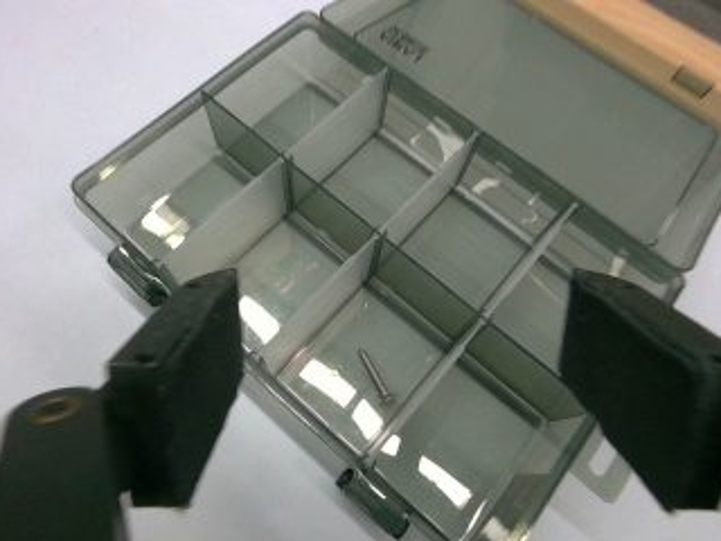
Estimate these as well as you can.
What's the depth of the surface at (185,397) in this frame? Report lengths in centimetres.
7.1 centimetres.
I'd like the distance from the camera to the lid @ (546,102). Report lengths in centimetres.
25.6 centimetres.
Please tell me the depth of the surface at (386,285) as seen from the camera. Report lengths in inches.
8.2 inches.
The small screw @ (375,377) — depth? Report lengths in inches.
7.7 inches.
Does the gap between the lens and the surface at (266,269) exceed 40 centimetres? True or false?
False.
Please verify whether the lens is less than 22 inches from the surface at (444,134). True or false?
True.
